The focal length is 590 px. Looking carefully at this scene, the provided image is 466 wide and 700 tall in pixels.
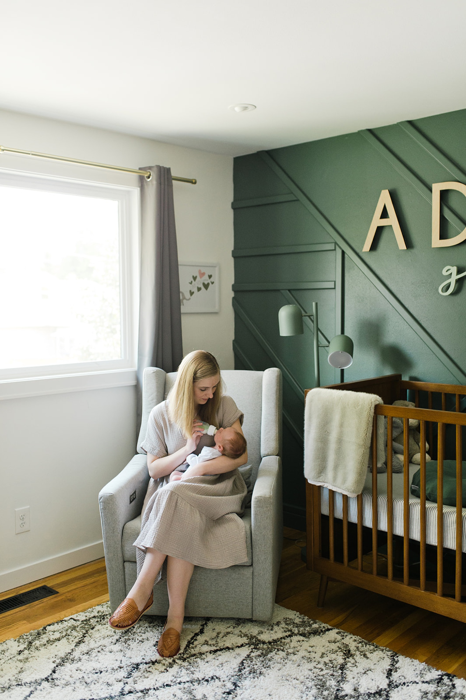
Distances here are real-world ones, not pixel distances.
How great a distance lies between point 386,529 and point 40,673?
1.39 meters

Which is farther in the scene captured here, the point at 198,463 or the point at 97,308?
the point at 97,308

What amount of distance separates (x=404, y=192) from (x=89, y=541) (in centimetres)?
245

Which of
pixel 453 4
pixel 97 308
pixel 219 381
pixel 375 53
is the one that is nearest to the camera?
pixel 453 4

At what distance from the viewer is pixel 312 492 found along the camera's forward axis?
8.41ft

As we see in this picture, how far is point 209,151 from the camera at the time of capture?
355 centimetres

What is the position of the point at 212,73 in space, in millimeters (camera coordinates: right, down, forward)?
(-81, -1097, 2326)

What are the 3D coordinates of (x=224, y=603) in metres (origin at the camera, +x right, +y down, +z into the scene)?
(-0.03, 1.01, 2.33)

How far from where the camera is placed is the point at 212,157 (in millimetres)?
3621

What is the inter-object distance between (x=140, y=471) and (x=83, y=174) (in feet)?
5.03

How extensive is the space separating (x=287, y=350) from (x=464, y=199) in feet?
4.32

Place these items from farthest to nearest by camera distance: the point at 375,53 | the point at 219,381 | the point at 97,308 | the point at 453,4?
the point at 97,308 → the point at 219,381 → the point at 375,53 → the point at 453,4

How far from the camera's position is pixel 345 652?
2.17 meters

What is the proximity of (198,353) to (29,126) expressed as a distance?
4.57ft

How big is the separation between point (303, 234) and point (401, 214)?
0.62 m

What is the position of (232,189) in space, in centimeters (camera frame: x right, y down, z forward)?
(0, -103, 376)

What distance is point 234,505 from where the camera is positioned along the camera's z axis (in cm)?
242

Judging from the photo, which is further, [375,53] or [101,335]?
[101,335]

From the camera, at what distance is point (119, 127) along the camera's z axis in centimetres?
305

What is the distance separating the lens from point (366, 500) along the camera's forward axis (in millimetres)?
2406

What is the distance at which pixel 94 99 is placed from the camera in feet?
8.61

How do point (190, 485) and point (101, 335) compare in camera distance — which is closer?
point (190, 485)

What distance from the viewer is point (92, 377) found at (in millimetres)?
3062
